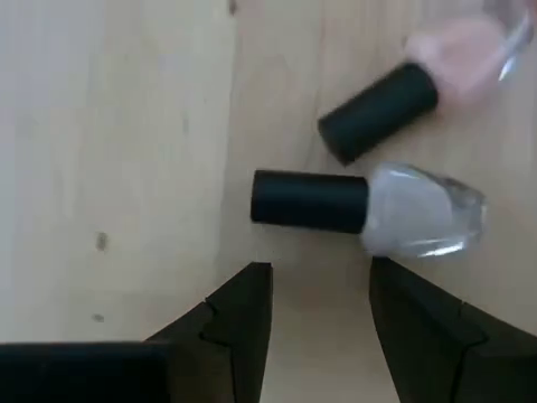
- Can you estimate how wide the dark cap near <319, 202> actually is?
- 14 millimeters
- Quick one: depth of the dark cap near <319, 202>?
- 94 millimeters
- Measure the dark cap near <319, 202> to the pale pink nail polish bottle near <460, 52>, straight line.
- 54 millimeters
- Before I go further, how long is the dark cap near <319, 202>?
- 30 millimeters
